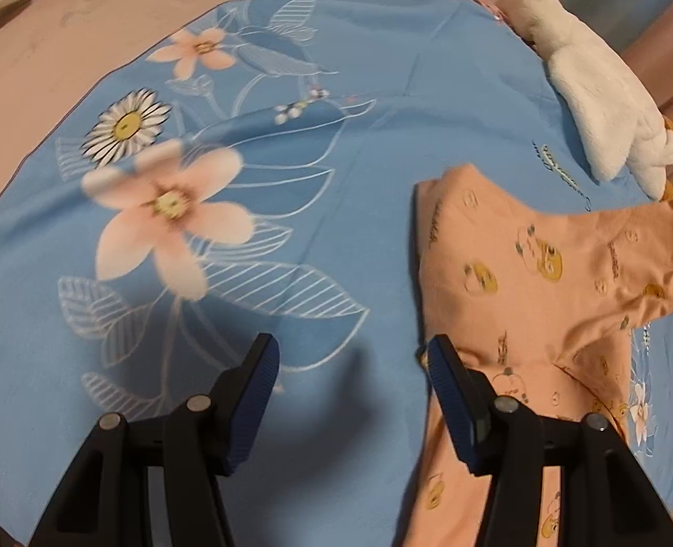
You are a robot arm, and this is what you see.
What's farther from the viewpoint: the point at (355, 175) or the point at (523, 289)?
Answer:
point at (355, 175)
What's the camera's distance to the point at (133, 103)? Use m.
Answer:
0.177
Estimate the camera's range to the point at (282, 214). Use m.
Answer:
0.194
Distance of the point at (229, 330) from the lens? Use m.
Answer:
0.156
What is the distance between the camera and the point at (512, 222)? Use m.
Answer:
0.202
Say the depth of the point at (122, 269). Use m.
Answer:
0.145
